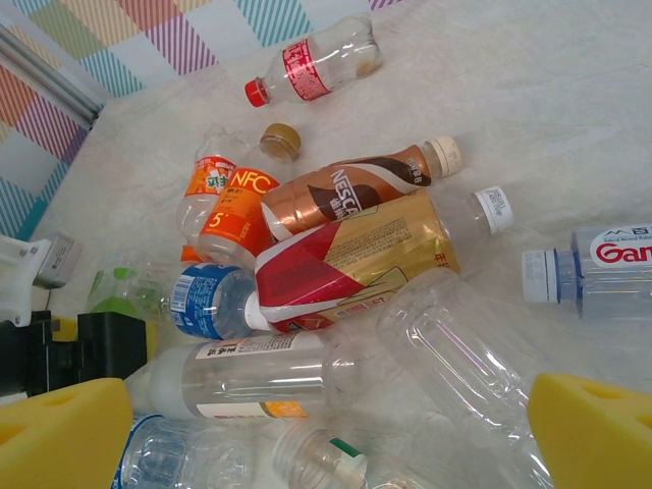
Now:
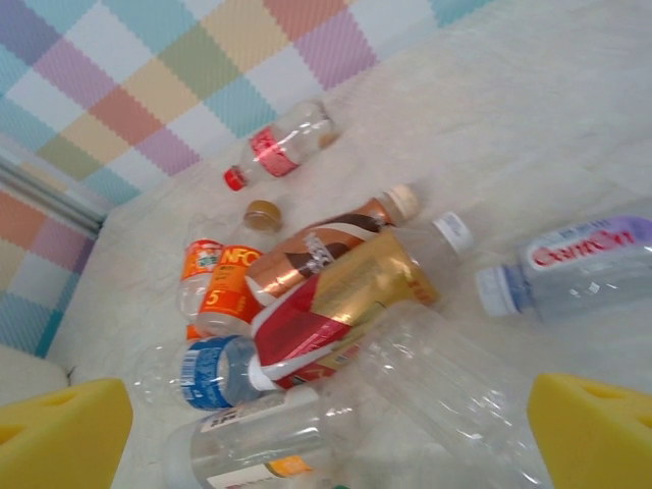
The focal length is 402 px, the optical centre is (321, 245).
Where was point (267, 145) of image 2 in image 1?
[301, 61]
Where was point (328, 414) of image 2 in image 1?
[333, 365]
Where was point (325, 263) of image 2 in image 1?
[349, 205]
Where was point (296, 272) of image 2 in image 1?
[318, 209]
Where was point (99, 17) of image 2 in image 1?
out of view
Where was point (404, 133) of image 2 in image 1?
[457, 79]
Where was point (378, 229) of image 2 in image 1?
[413, 181]
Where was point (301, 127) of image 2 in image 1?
[342, 48]
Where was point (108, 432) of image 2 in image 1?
on the gripper
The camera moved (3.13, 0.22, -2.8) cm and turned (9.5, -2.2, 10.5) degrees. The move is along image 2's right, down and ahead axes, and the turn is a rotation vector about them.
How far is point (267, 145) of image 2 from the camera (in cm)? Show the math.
In image 1: (301, 61)
Lens distortion: small
Corrected for the turn = (301, 61) rotated by (-9.5, 2.2, -10.5) degrees = (292, 141)
Parallax in x = 292 - 267 = 25 px
Pixels from centre = 292 - 321 = -29 px
Depth = (focal length * move right - pixels from centre * move ahead) / parallax = (402 * 3.13 - (-29) * (-2.8)) / 25 = (1258.26 - 81.2) / 25 = 1177.06 / 25 = 47.1 cm
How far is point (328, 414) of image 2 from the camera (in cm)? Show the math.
In image 1: (333, 365)
Lens distortion: small
Corrected for the turn = (333, 365) rotated by (-9.5, 2.2, -10.5) degrees = (379, 436)
Parallax in x = 379 - 328 = 51 px
Pixels from centre = 379 - 321 = 58 px
Depth = (focal length * move right - pixels from centre * move ahead) / parallax = (402 * 3.13 - 58 * (-2.8)) / 51 = (1258.26 - (-162.4)) / 51 = 1420.66 / 51 = 27.9 cm
